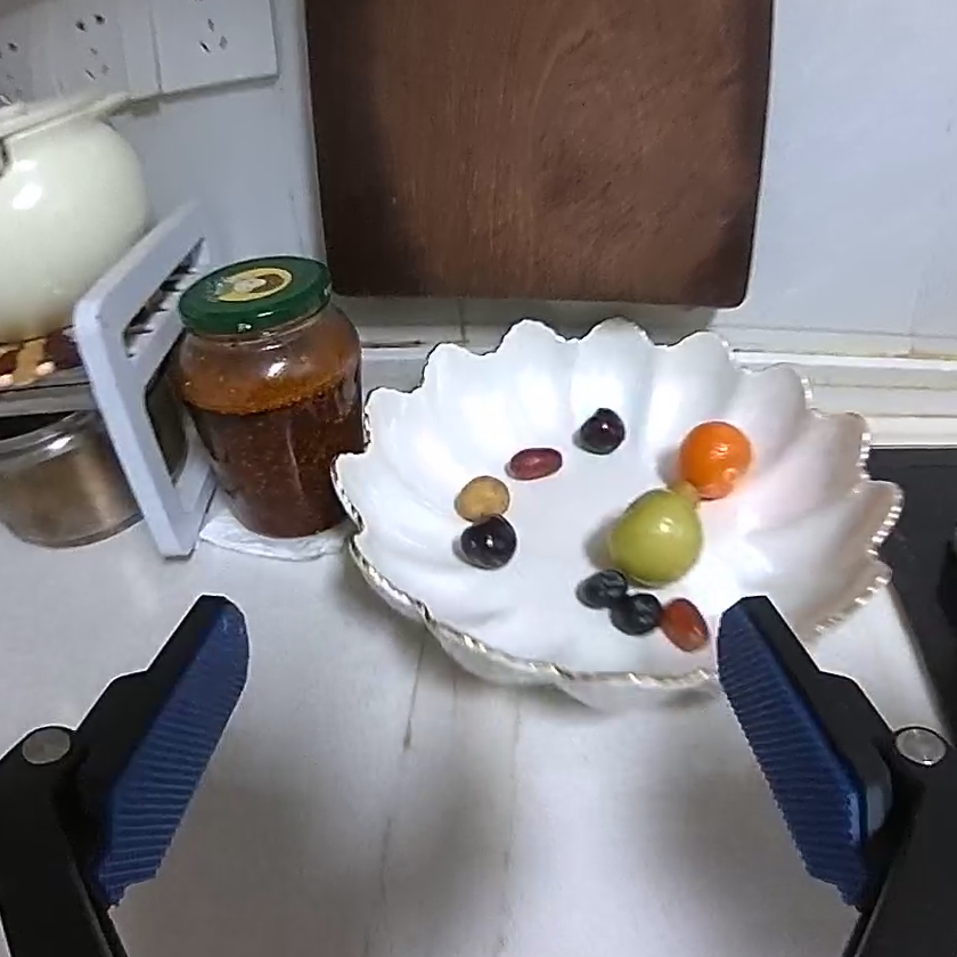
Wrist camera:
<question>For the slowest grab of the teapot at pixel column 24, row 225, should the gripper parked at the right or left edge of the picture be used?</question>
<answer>right</answer>
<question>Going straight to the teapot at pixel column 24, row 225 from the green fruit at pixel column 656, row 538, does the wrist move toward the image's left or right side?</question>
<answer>left</answer>
